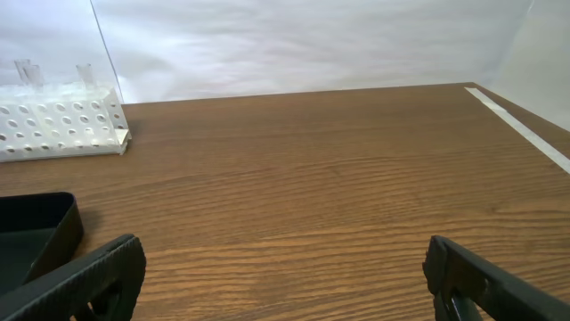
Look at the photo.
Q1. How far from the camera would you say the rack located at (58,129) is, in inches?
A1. Approx. 15.4 inches.

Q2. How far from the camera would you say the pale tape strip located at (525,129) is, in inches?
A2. Approx. 19.5 inches.

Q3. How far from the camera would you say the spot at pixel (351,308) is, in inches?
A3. Approx. 9.5 inches.

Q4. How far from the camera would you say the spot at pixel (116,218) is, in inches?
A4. Approx. 12.8 inches.

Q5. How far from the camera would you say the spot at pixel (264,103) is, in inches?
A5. Approx. 22.5 inches.

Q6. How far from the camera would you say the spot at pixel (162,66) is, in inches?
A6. Approx. 21.6 inches.

